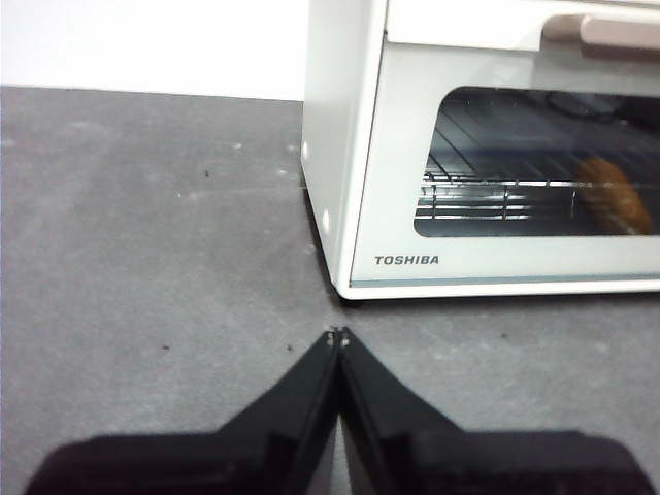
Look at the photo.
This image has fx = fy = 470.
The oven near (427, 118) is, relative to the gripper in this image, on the right.
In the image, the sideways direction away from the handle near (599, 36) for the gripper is left.
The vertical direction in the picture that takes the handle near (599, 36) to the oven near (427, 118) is down.
